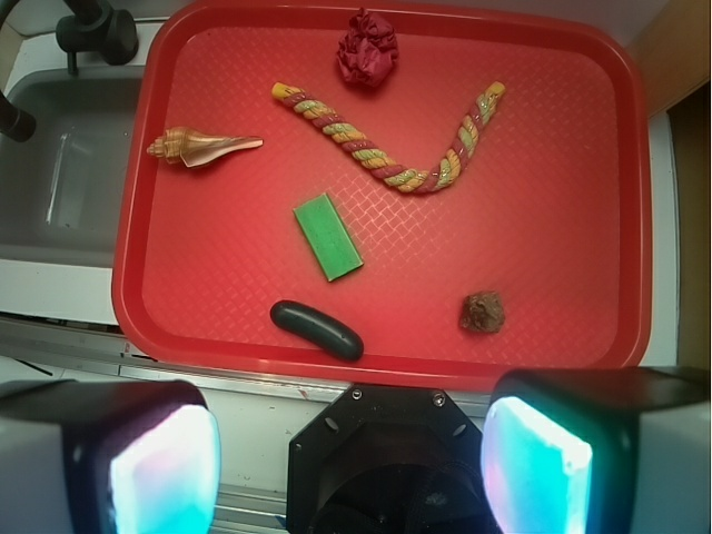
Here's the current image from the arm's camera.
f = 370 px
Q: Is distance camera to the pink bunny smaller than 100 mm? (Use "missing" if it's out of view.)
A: missing
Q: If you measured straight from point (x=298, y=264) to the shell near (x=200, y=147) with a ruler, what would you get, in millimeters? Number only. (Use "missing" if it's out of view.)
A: 119
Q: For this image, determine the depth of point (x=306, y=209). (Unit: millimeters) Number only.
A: 280
